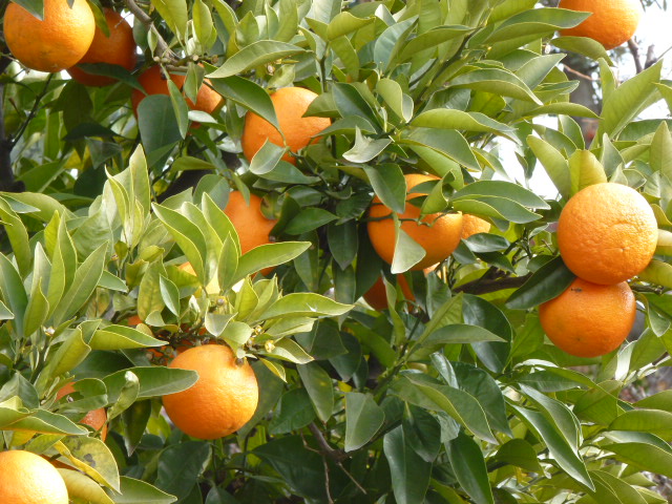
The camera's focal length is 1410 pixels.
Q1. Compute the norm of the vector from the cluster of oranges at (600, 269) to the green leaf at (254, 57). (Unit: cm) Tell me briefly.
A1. Close to 30.5 cm.

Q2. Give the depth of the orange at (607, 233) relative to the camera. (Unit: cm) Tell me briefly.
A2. Roughly 104.5 cm.

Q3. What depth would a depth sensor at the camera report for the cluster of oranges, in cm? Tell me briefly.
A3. It's roughly 105.9 cm from the lens.

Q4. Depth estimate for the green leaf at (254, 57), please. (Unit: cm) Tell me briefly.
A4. 105.4 cm, roughly.

